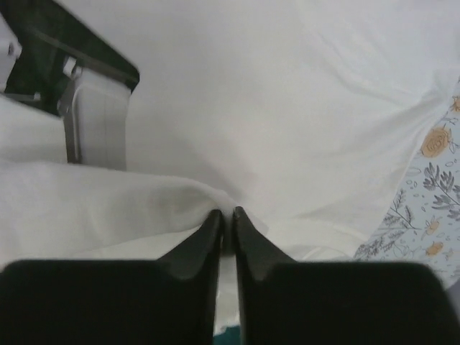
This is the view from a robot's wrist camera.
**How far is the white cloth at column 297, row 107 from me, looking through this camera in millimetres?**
About 207 millimetres.

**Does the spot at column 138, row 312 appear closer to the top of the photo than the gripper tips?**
No.

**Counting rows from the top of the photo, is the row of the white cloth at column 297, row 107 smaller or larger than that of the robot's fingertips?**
Smaller.

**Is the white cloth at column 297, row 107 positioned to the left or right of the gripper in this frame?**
Right.

